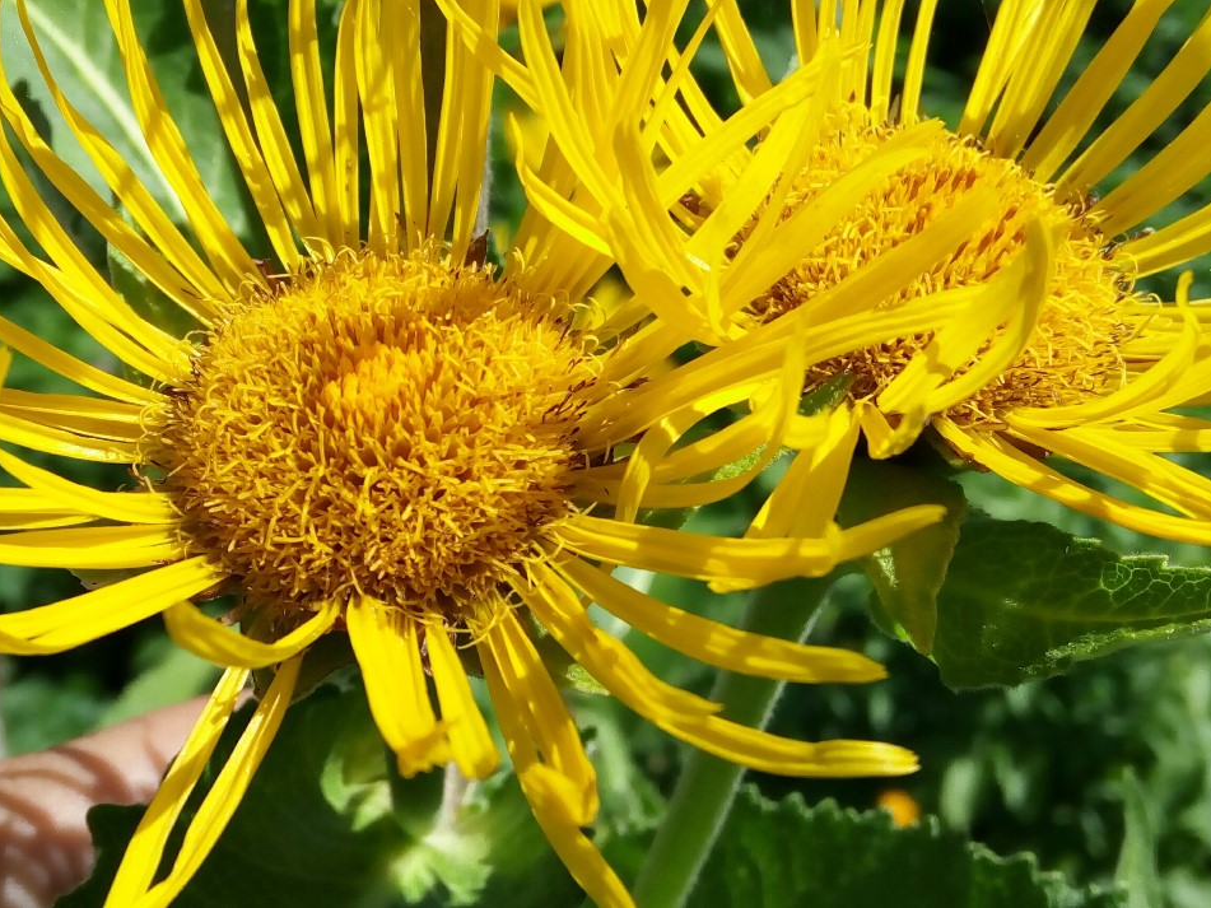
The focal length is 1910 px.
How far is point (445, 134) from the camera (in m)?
0.175
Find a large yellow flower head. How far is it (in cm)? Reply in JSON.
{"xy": [355, 409], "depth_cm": 16.6}
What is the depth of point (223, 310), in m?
0.179
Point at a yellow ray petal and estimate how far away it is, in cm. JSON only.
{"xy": [717, 634], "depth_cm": 13.6}
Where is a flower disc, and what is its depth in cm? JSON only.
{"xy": [377, 434], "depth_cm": 16.5}
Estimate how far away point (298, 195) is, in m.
0.183
